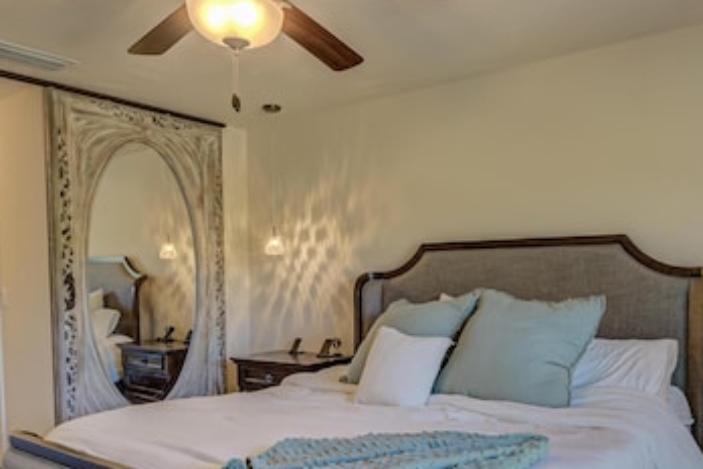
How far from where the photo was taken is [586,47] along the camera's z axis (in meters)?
3.04

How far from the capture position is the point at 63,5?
281cm

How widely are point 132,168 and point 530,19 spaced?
9.34 feet

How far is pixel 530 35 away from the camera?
9.54ft

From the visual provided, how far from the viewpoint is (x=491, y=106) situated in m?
3.46

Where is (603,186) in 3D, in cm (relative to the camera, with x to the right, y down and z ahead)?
(132, -25, 300)

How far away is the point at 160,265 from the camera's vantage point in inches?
176

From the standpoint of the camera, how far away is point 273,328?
470 centimetres

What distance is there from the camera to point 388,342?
275 centimetres

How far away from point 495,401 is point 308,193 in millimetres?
2472

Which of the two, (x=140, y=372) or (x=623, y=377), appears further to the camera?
(x=140, y=372)

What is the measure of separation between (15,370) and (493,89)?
354cm

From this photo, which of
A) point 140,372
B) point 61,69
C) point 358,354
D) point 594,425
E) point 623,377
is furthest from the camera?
point 140,372

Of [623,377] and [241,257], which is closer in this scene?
[623,377]

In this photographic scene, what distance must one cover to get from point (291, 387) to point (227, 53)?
1795 mm

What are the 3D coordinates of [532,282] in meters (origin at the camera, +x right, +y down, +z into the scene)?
(0.97, 0.25, 3.09)

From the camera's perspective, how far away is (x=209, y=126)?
4.77 metres

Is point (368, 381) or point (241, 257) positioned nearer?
point (368, 381)

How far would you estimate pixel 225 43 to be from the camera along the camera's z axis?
1979mm

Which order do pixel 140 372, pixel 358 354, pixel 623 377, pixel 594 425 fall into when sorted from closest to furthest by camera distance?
1. pixel 594 425
2. pixel 623 377
3. pixel 358 354
4. pixel 140 372

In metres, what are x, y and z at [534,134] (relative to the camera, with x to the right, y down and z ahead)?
(1.03, -0.56, 3.27)

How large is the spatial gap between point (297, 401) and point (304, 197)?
2.08 metres

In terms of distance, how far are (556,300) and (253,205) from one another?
269 cm
